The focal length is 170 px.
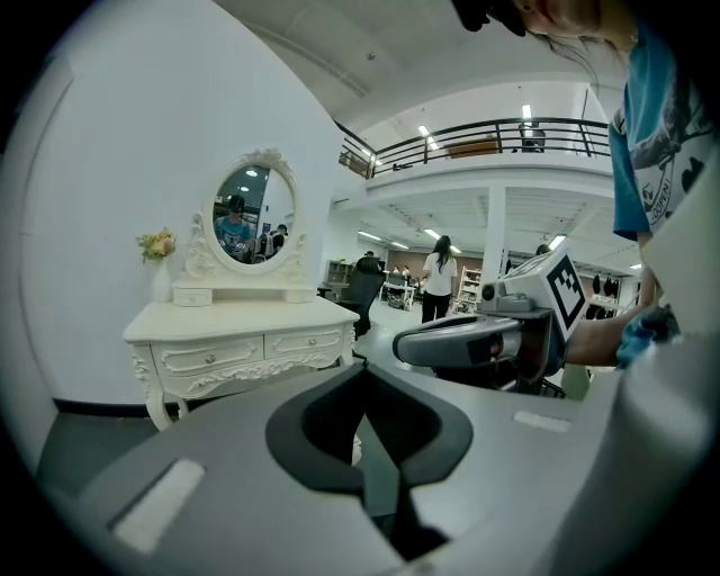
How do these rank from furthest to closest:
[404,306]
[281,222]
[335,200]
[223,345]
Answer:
[404,306] > [335,200] > [281,222] > [223,345]

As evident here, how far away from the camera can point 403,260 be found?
16.591ft

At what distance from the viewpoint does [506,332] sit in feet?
0.36

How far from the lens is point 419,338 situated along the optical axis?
0.411ft

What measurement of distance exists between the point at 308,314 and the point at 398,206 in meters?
3.75

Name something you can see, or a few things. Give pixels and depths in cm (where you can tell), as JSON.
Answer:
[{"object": "oval mirror", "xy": [255, 212]}, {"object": "railed mezzanine", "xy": [483, 133]}, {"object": "ornate white table", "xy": [236, 332], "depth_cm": 48.4}, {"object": "bare white partition", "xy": [123, 147]}]

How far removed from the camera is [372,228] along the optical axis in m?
4.76

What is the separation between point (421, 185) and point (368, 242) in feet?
8.86

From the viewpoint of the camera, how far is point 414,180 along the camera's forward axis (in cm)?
247.4

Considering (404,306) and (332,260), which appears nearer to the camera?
(332,260)

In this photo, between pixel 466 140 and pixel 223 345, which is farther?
pixel 466 140

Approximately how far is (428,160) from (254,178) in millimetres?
2930

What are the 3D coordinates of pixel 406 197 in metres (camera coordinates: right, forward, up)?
(0.793, 2.769, 1.550)

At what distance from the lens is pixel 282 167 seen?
2.594 ft

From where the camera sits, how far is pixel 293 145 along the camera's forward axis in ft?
2.67

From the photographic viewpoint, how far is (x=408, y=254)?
16.547 ft

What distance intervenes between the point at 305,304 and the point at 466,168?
8.337 feet

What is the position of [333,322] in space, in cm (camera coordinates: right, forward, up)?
(-13.0, 76.4, -17.4)
